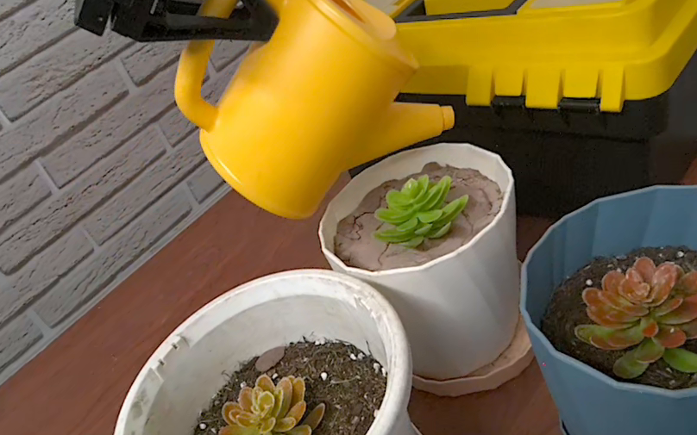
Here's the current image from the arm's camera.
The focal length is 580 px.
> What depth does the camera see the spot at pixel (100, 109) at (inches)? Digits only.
30.4
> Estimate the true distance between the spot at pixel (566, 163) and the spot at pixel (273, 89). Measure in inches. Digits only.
10.1
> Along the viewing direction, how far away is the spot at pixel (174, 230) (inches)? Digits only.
34.5
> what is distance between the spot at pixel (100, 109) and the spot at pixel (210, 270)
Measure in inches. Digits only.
10.4
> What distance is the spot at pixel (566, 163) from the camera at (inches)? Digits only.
19.1
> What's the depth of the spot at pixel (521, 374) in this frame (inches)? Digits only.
16.6
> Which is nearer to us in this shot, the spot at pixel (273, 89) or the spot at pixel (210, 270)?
spot at pixel (273, 89)
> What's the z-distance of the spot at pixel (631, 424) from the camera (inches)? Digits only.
10.2
